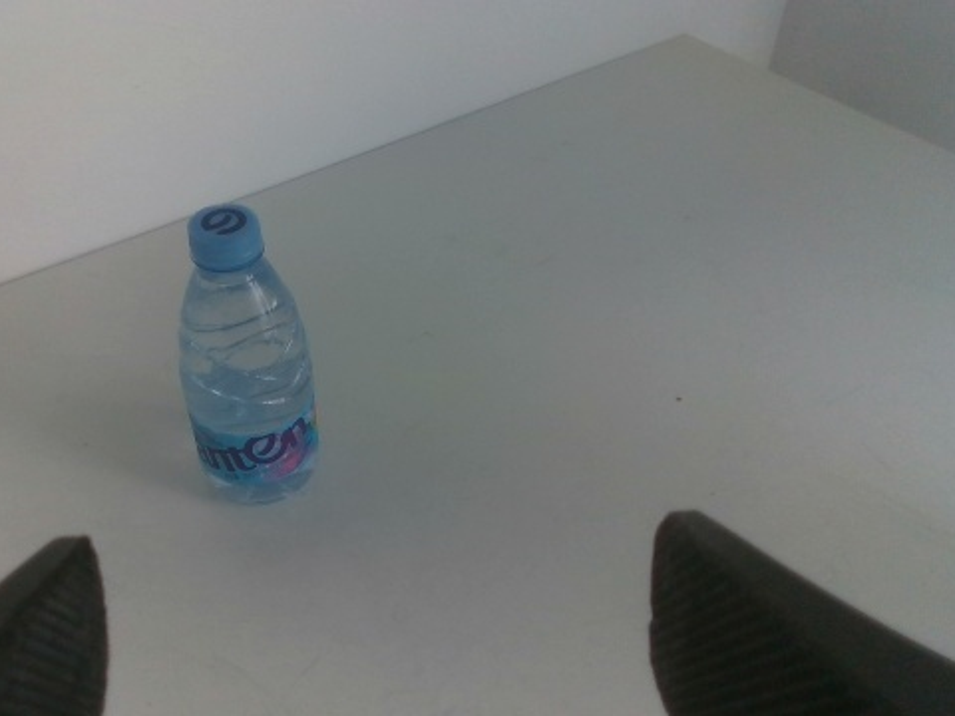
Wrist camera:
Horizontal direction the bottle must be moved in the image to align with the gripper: right.
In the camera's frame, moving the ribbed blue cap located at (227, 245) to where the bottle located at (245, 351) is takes 0.4 cm to the right, 4.5 cm down and 2.7 cm forward.
